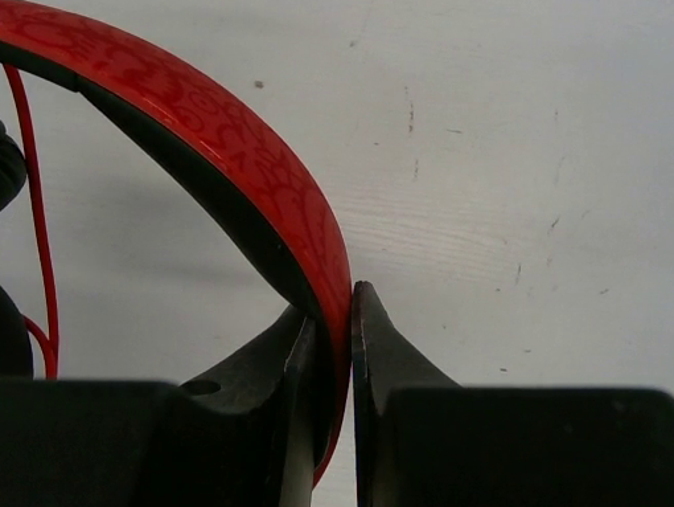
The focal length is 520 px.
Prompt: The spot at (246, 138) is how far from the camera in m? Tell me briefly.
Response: It's about 0.105 metres away.

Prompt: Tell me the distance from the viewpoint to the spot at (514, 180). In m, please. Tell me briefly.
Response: 0.366 metres, roughly.

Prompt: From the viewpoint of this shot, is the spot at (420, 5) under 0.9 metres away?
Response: yes

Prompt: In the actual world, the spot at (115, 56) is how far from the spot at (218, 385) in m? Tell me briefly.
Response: roughly 0.065 metres

